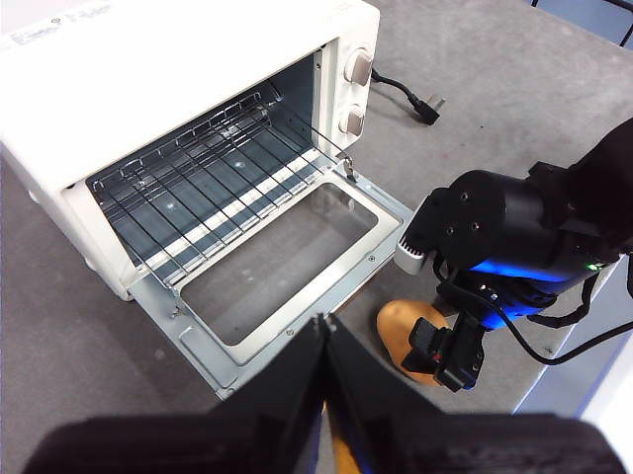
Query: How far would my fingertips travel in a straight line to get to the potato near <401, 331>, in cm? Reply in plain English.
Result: Close to 32.5 cm.
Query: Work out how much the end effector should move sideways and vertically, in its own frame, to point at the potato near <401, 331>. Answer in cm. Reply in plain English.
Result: You'd move 7.4 cm to the right and 16.6 cm down.
